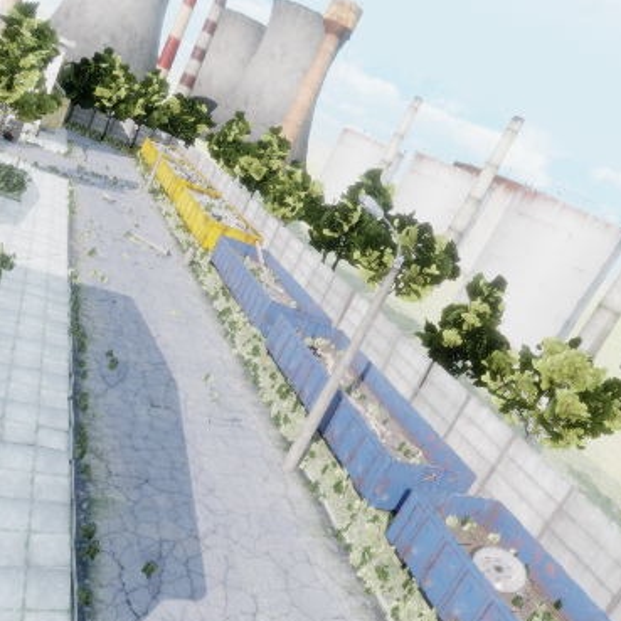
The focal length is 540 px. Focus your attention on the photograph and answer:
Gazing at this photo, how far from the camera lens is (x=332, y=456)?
23339mm

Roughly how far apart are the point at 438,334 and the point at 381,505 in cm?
1554

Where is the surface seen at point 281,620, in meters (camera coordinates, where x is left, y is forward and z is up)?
(0.84, 14.64, -7.80)

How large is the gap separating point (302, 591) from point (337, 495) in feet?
17.5

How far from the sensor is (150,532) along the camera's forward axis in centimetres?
1483

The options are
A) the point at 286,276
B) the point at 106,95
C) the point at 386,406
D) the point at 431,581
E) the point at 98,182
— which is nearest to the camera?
the point at 431,581

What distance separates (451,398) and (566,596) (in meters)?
10.2

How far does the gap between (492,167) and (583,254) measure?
655 inches

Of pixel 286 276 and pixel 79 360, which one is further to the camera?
pixel 286 276

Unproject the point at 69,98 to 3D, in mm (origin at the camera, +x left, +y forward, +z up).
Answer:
(30229, 62339, 26625)

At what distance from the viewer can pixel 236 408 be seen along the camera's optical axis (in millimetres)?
22976

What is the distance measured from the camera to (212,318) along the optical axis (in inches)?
1204

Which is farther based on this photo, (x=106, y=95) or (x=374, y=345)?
(x=106, y=95)

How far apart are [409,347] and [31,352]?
19.6 meters

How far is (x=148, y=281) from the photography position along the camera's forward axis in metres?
30.9

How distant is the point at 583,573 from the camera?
21.5 metres

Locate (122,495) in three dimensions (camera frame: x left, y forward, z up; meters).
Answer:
(5.42, 15.43, -5.19)

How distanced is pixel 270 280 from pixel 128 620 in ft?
92.2

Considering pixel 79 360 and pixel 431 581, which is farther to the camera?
pixel 79 360

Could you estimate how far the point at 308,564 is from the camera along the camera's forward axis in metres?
17.0

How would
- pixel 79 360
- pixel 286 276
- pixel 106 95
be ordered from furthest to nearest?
pixel 106 95
pixel 286 276
pixel 79 360

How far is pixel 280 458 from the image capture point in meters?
21.2

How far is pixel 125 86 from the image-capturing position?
213 feet
